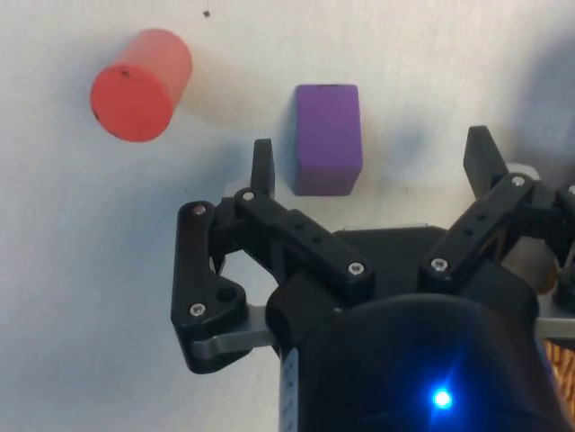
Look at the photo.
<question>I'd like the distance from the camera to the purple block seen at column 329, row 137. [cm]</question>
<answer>Around 24.5 centimeters</answer>
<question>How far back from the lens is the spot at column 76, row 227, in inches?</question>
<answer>Around 11.3 inches</answer>
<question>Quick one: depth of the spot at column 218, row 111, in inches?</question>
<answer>Around 10.2 inches</answer>
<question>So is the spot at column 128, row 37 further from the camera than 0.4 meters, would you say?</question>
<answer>No</answer>
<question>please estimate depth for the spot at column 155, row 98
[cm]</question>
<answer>Around 19.4 centimeters</answer>
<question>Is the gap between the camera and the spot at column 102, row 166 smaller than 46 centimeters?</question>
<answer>Yes</answer>
